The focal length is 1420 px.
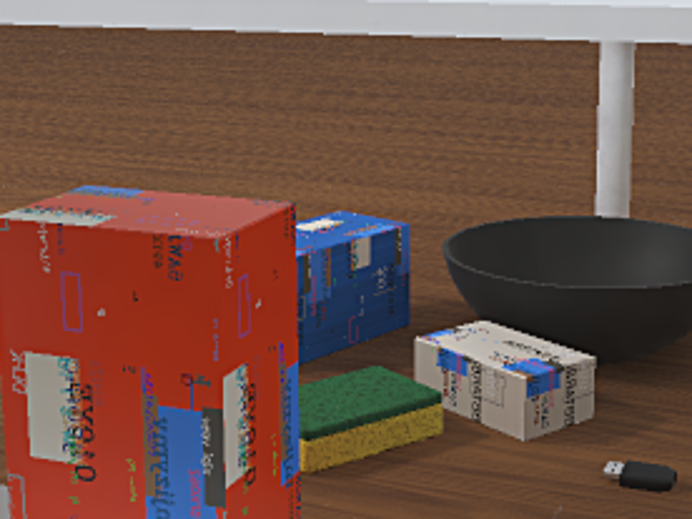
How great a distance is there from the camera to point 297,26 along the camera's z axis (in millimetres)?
301

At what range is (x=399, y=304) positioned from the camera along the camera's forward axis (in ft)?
3.169

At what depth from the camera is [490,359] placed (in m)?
0.792

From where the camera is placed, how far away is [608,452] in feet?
2.485

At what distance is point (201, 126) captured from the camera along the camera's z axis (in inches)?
70.84

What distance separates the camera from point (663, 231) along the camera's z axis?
3.227 feet

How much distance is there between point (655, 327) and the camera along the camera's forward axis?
85.1 centimetres

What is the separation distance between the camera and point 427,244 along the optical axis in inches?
47.16

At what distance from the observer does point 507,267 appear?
3.249ft
